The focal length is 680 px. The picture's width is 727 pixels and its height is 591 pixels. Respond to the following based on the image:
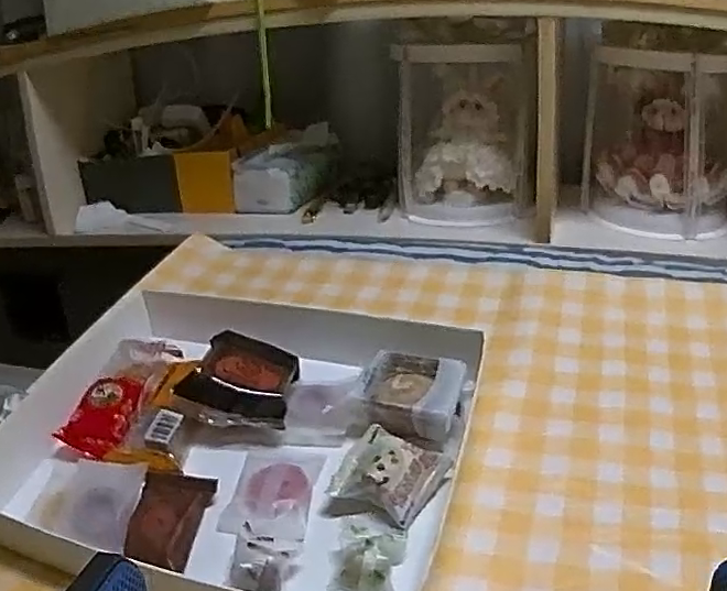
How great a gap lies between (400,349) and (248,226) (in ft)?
1.21

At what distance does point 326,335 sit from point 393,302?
100 mm

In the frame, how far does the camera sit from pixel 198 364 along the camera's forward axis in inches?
19.99

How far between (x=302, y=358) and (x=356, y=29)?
566mm

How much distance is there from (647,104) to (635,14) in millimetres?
170

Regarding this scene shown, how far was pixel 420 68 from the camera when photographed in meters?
0.73

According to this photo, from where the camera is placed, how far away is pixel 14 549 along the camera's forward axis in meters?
0.36

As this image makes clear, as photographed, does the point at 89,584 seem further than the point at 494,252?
No

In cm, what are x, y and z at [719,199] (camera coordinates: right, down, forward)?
(39.4, -11.5, 68.2)

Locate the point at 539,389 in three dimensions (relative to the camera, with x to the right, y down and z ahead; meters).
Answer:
(0.131, 0.069, 0.492)

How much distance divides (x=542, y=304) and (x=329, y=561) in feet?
1.03

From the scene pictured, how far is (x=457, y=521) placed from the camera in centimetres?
39.5

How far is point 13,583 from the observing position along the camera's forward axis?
1.128 ft

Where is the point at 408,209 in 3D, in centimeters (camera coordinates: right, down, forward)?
(5.1, -10.0, 78.4)

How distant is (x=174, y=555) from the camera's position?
14.44 inches

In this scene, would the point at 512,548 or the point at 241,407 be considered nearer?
the point at 512,548

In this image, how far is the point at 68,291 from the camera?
38.26 inches

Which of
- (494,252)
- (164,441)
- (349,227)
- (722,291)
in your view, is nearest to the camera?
(164,441)

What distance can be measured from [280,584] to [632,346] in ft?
1.11

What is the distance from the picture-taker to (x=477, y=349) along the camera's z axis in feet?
1.61

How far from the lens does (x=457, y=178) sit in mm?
755

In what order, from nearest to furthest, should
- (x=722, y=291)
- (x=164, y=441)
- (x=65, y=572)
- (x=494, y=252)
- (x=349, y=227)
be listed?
(x=65, y=572) → (x=164, y=441) → (x=722, y=291) → (x=494, y=252) → (x=349, y=227)

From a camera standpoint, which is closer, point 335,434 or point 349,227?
point 335,434
